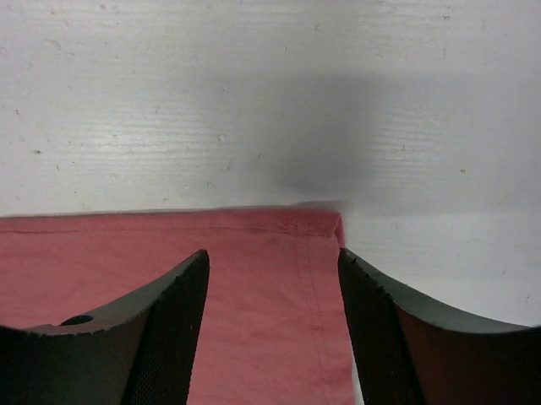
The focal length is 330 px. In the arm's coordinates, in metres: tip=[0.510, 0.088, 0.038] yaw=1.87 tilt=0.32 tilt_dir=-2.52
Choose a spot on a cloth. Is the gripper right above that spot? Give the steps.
Cloth: pixel (275, 346)
Going straight down, the gripper lands at: (279, 218)
Gap right in the image ~ -0.003 m
Gap up in the image ~ -0.108 m
Image right, in the arm's axes = (cos(yaw), sin(yaw)) = (cos(1.87), sin(1.87)) = (-0.295, 0.956)
Image up, in the arm's axes = (-sin(yaw), cos(yaw)) = (-0.956, -0.295)
Move = gap right * image right + gap up * image up = -0.003 * (-0.295, 0.956) + (-0.108) * (-0.956, -0.295) = (0.104, 0.029) m
Target = tip + move = (0.510, 0.088) + (0.104, 0.029) = (0.614, 0.117) m
Distance to move = sqrt(0.104**2 + 0.029**2) = 0.108 m
Lined up (within 0.02 m)? 0.108 >= 0.02, so no
